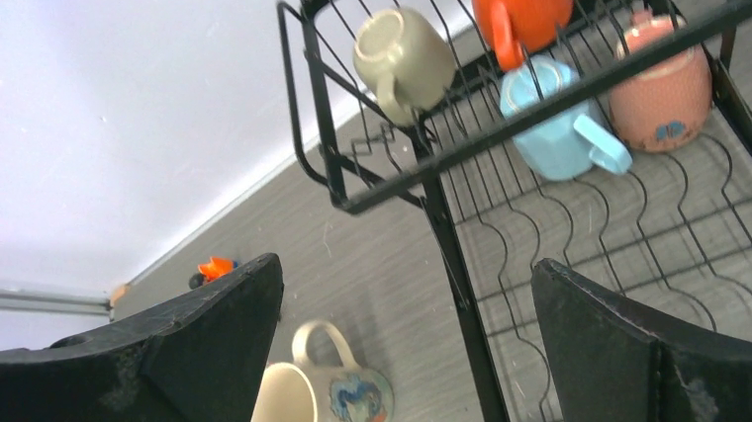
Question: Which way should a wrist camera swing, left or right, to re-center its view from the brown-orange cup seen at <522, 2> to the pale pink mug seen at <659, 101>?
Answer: right

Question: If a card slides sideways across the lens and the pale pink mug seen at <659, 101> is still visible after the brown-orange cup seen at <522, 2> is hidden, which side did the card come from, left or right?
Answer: left

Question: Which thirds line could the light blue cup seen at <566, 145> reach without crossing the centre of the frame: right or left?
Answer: right

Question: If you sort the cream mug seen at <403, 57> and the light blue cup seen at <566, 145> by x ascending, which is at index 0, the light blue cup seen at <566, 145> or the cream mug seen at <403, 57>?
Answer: the cream mug

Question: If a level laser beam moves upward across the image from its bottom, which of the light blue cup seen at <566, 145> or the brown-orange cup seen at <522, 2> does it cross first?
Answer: the light blue cup

